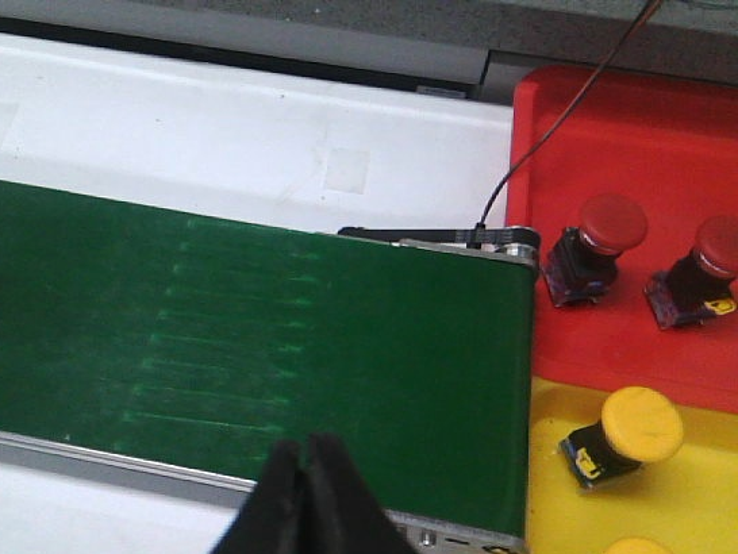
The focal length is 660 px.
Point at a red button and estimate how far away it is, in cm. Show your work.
Location: (612, 223)
Edge pixels: (589, 199), (635, 245)
Apparent size = sqrt((635 - 589)^2 + (245 - 199)^2) = 65 px
True size ≈ 3.6 cm
Distance = focal length * true size / apparent size = 660 * 3.6 / 65 = 36.6 cm
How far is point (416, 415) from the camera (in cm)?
32.8
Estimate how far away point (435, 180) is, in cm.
48.8
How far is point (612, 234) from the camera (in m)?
0.369
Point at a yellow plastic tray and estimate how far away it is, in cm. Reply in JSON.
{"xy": [679, 503], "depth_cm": 37.4}
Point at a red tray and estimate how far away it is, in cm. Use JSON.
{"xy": [652, 141], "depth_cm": 49.8}
